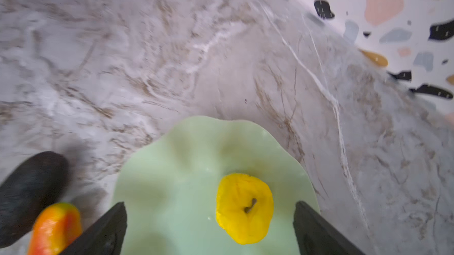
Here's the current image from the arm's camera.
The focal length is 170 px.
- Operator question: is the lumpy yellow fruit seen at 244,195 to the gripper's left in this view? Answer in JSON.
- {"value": false}
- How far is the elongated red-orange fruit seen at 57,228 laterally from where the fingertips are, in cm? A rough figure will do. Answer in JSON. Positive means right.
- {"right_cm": -15}
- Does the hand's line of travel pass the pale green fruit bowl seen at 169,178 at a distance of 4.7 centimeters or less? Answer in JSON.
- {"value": false}
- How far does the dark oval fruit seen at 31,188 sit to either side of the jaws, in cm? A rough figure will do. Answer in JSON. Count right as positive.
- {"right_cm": -19}
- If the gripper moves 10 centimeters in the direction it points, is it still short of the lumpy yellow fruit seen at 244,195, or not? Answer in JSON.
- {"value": false}
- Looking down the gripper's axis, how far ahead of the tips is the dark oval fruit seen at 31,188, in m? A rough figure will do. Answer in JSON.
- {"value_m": 0.07}
